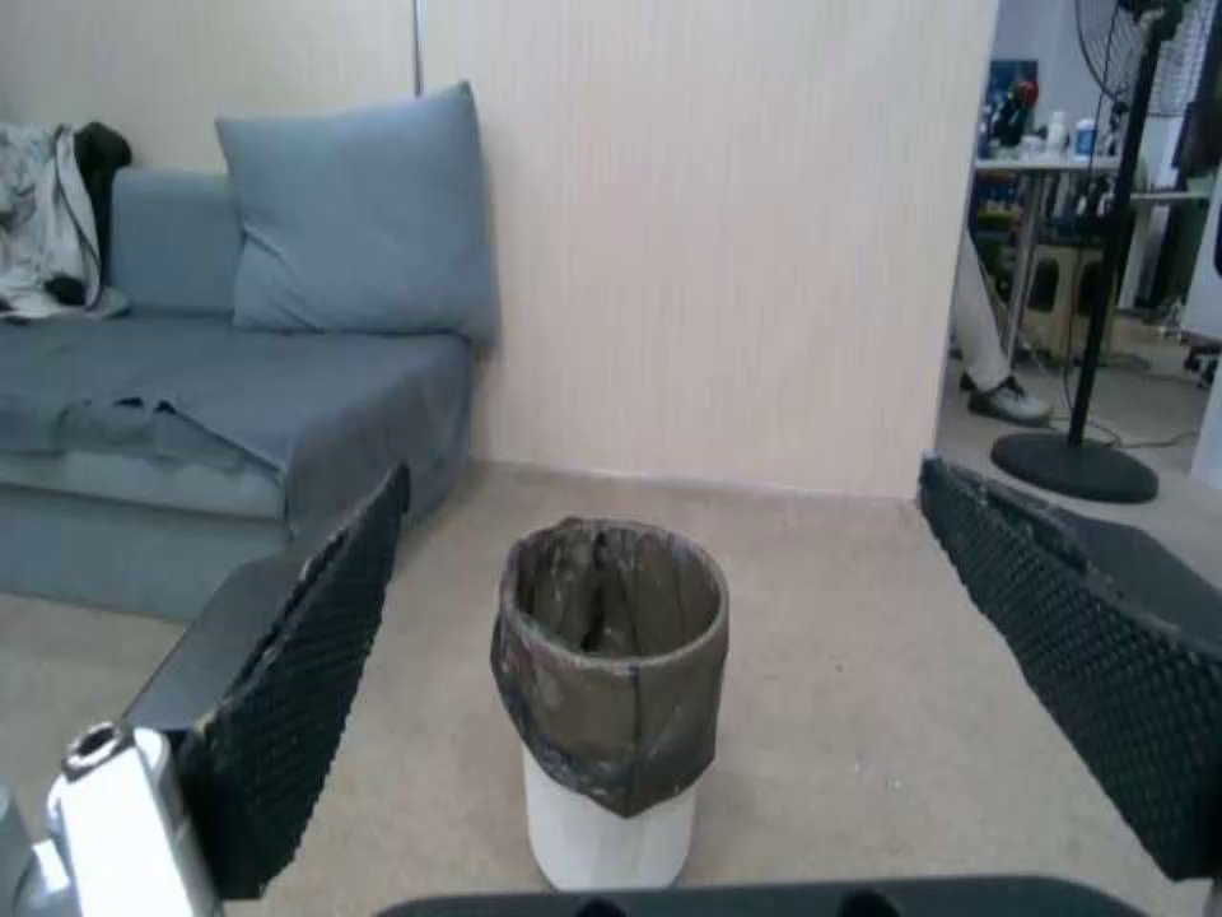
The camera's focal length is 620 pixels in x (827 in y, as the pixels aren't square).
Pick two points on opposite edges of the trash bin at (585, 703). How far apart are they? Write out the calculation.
Real span ≈ 22.5 cm
Edge pixels: (500, 693), (718, 720)
Span in the image = √((718 - 500)² + (720 - 693)²) = 220 px
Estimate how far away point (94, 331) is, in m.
1.412
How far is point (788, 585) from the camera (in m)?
1.261
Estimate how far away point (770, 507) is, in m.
1.569
